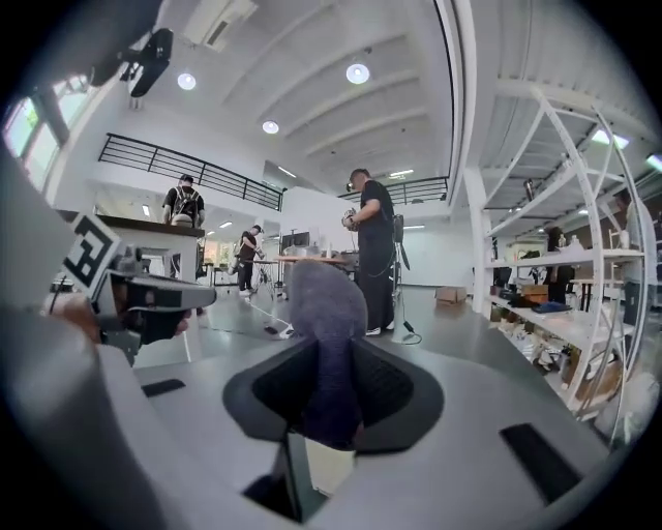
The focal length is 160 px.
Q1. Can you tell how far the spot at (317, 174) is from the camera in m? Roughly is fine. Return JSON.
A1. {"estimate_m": 7.4}

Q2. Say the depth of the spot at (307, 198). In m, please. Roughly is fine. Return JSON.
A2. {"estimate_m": 5.1}

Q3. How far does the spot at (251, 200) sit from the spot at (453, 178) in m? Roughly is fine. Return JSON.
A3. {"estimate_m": 6.2}

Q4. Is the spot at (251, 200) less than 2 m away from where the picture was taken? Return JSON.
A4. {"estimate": false}

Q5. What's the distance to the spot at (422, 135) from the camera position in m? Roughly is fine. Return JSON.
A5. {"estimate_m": 4.5}

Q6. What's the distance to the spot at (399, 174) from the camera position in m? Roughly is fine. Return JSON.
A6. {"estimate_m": 6.9}

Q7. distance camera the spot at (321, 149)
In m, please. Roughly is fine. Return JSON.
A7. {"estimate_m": 6.1}

